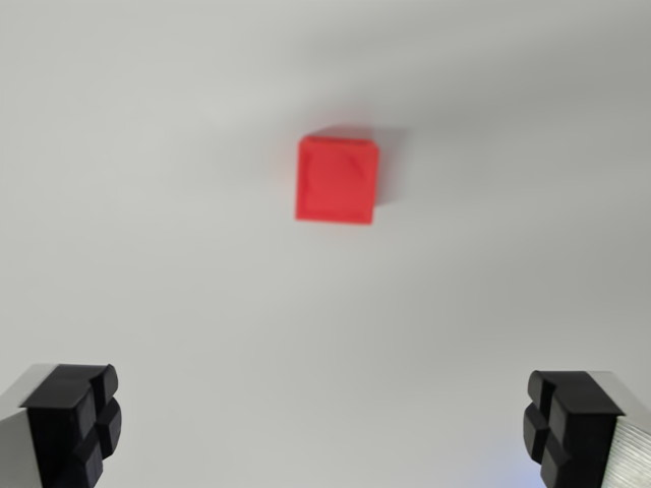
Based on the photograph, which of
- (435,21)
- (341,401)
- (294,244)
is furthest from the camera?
(341,401)

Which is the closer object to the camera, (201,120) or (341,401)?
(201,120)

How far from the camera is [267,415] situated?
0.464 m

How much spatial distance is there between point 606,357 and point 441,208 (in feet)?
0.651

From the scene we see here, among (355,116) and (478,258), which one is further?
(478,258)

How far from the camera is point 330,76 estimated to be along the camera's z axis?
1.235 ft

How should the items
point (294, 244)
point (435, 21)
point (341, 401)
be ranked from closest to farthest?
point (435, 21), point (294, 244), point (341, 401)

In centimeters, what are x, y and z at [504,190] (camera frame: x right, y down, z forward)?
(13.2, -4.3, 40.1)

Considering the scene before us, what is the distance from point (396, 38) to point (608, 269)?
0.250m

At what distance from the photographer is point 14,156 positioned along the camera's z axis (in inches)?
15.57

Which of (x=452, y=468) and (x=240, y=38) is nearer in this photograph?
(x=240, y=38)

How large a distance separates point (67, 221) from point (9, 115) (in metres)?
0.087

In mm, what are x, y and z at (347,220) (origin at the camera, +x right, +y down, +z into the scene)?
(10, -18, 354)

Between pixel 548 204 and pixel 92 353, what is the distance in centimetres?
39.8

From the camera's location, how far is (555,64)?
0.373 metres

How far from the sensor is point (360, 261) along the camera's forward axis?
420 mm

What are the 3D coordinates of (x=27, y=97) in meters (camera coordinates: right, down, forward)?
(-0.225, -0.110, 0.382)

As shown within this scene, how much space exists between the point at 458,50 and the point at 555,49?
2.72 inches

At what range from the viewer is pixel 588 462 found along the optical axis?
9.0cm

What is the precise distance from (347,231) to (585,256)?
0.193 metres

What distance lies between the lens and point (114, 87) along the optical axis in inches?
14.97

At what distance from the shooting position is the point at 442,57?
0.372 meters

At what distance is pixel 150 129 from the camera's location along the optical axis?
0.389 metres
